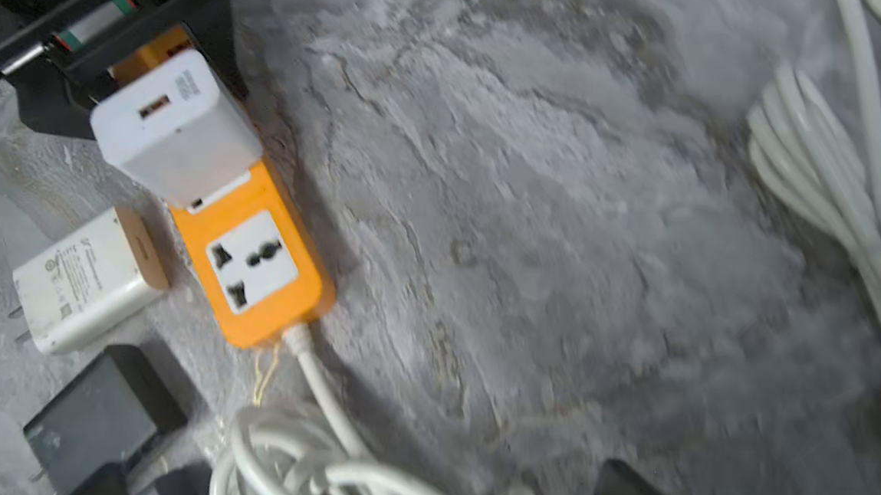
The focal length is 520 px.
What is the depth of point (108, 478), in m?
0.089
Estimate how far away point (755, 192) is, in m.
0.246
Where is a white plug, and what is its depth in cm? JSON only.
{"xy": [175, 132], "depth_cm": 19.3}
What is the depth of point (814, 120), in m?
0.225
